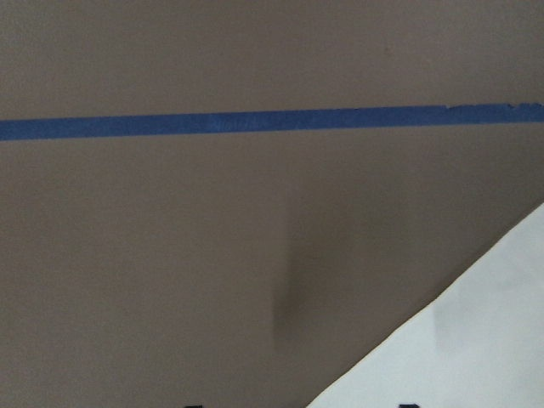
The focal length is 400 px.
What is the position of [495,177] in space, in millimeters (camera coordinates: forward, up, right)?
(197, 15, 111)

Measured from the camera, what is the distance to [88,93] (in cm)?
19.6

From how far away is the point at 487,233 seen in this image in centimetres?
19.6

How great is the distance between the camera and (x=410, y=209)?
19.6 cm

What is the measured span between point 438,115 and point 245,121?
0.316ft

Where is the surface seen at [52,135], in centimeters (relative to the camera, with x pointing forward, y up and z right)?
(19.5, 3.5, -10.9)

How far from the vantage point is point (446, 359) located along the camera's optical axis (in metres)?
0.192

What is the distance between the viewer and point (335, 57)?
0.198 meters

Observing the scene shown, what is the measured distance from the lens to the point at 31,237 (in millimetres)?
194

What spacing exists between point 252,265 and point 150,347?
0.209 ft

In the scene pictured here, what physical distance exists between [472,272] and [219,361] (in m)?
0.131

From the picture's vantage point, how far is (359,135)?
0.197 meters

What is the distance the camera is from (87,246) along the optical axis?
7.63 inches

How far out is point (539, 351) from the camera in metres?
0.192

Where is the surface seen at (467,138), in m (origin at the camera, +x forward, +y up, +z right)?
(0.197, 0.034, 0.098)

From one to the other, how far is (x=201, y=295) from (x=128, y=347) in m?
0.043

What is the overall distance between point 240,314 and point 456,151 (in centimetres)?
13.3

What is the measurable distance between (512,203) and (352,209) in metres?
0.080
